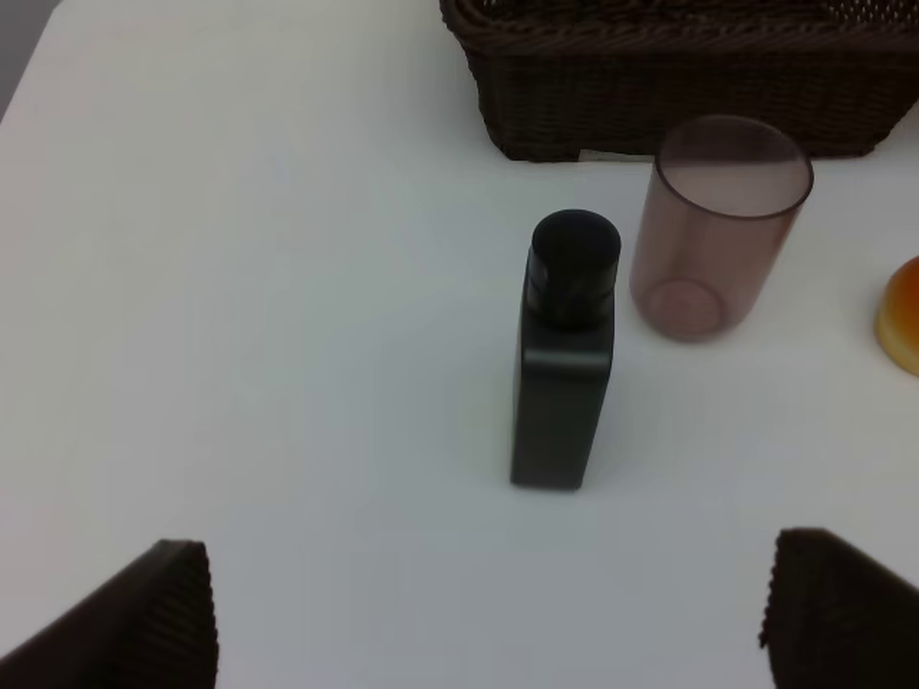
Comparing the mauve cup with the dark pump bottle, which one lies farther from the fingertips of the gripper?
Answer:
mauve cup
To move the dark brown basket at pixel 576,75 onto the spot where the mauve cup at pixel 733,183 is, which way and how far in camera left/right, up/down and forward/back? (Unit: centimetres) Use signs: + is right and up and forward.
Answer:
[6.6, -6.3, -4.5]
